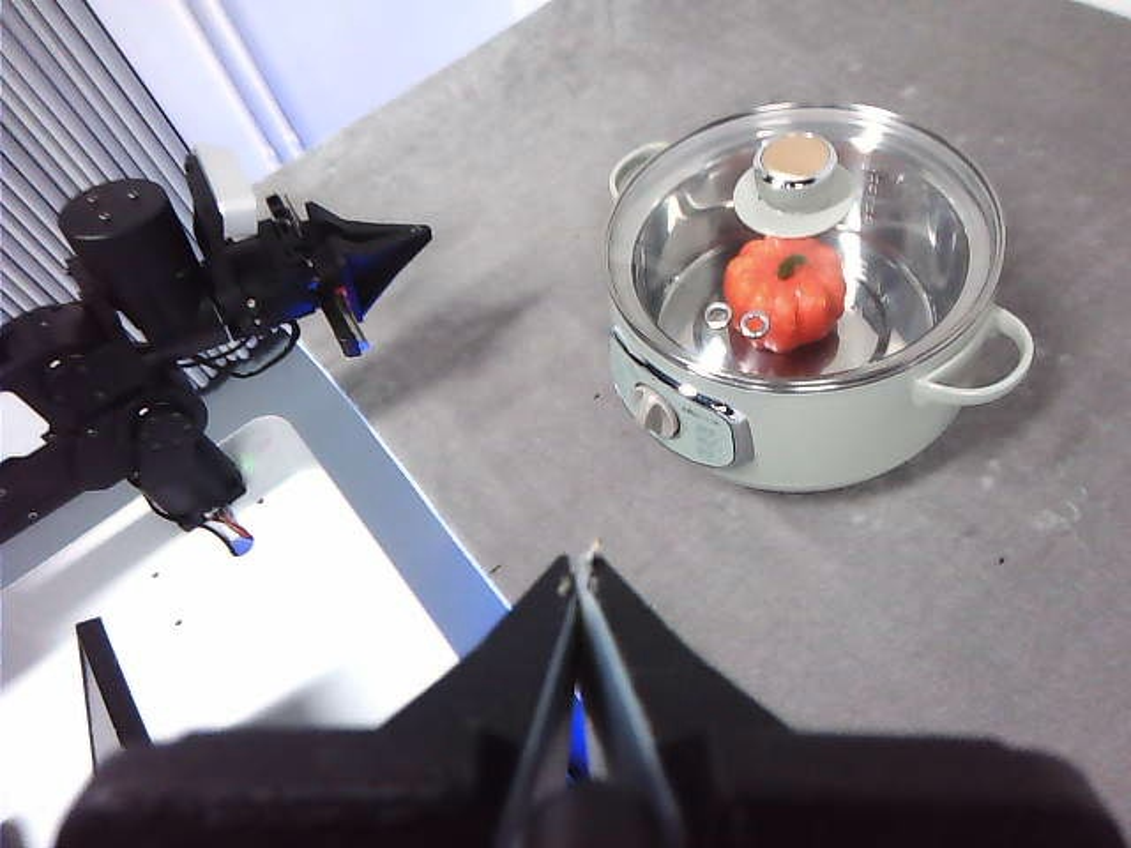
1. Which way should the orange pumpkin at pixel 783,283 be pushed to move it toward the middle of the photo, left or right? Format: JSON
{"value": "left"}
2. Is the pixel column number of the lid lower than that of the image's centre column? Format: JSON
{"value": "no"}
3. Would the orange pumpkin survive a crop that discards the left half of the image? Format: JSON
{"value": "yes"}
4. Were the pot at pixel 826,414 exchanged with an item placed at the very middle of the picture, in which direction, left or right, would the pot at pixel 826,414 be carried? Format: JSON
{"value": "left"}
